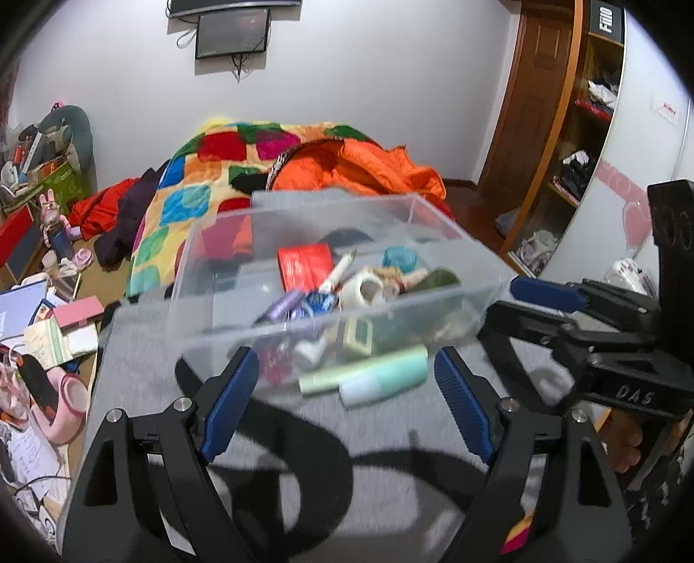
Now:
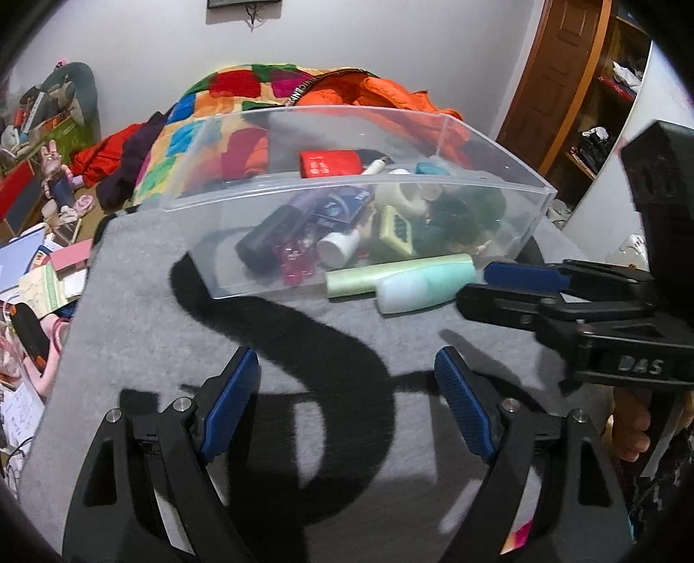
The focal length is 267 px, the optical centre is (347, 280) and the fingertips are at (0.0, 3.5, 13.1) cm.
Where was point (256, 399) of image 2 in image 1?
[250, 473]
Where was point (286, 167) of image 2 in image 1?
[268, 252]
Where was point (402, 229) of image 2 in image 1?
[363, 331]
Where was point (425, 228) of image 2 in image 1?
[386, 323]
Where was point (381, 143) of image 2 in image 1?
[358, 216]
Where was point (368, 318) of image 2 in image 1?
[334, 410]
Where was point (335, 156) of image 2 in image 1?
[308, 253]
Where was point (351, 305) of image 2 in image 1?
[321, 400]
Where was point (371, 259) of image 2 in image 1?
[337, 359]
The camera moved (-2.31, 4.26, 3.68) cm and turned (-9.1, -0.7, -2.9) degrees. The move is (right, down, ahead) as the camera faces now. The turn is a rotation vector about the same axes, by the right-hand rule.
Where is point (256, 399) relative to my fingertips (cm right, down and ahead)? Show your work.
Match in image 1: (250, 473)
Lens distortion: too large to triangulate
Depth by eye ≈ 11.2 cm
Right of the camera ≈ -4.3 cm
Down from the camera ≈ 5.7 cm
From the fingertips = (right, down, depth) − fingertips = (-4.3, 5.7, 11.2) − (0.0, 3.5, 13.1) = (-4.3, 2.2, -1.9) cm
Between the fingers? maybe
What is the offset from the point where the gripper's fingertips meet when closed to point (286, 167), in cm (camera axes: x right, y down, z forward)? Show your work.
Match in image 1: (268, 252)
Lens distortion: too large to triangulate
Depth by eye ≈ 24.5 cm
Right of the camera ≈ -6.1 cm
Down from the camera ≈ -11.3 cm
From the fingertips = (right, down, depth) − fingertips = (-6.1, -11.3, 24.5) − (0.0, 3.5, 13.1) = (-6.1, -14.8, 11.4) cm
Between the fingers? no
